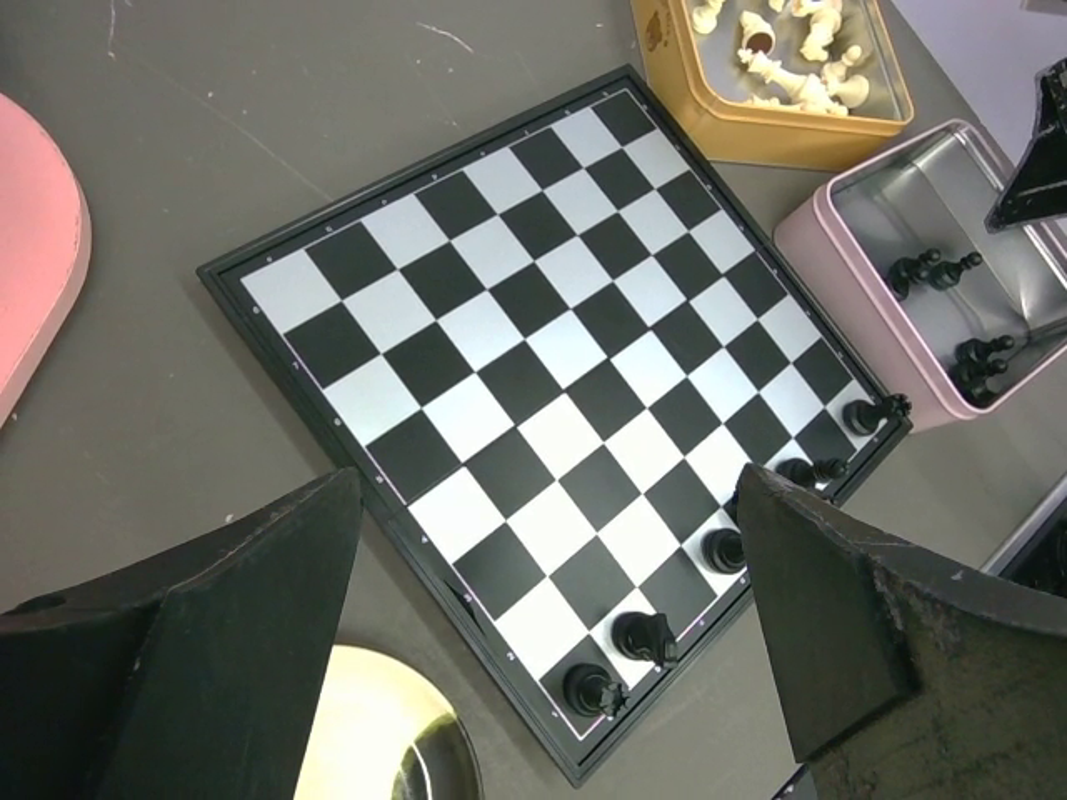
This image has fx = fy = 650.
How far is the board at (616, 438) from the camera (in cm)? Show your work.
Actual size ≈ 31.1 cm
Endpoints: (415, 167), (742, 607)
Size in the image = √((742 − 415)² + (607 − 167)²) = 548 px
Distance from the camera = focal length × actual size / size in the image = 650 × 31.1 / 548 = 36.9 cm
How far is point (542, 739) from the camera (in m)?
0.309
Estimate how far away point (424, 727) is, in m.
0.306
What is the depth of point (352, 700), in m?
0.301
